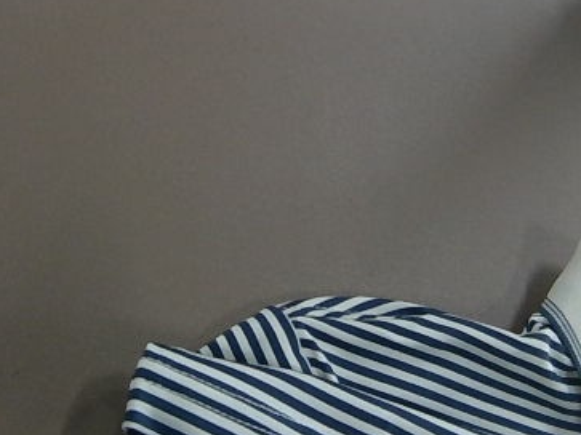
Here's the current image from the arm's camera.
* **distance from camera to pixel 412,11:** 365 millimetres
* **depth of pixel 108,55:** 282 millimetres
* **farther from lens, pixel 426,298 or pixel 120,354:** Pixel 426,298
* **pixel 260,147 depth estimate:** 291 millimetres
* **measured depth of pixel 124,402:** 233 millimetres
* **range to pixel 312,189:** 292 millimetres
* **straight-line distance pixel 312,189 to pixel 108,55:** 95 millimetres
